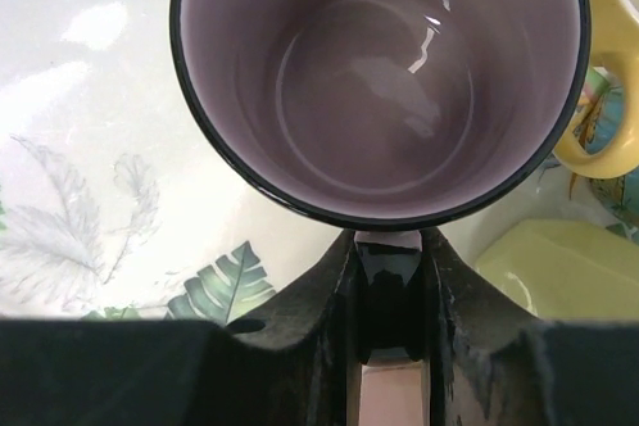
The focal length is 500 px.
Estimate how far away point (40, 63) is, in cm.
18.8
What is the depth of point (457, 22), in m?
0.153
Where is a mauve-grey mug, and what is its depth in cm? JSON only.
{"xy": [380, 13], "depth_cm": 15.7}
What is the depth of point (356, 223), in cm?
10.1
